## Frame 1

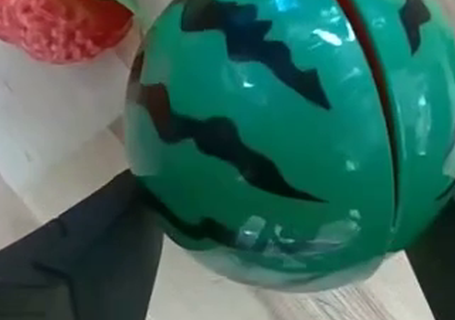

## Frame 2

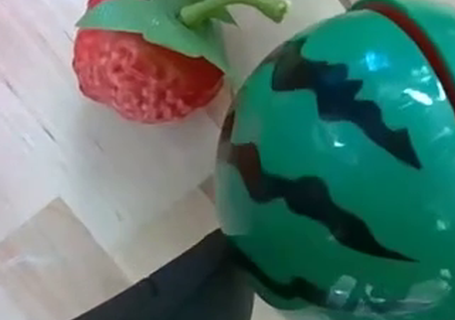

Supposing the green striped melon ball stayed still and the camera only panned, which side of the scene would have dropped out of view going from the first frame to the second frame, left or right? right
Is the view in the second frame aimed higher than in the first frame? yes
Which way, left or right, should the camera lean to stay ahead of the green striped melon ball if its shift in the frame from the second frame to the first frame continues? left
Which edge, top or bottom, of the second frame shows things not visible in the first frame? top
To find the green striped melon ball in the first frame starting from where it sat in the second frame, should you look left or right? left
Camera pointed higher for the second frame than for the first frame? yes
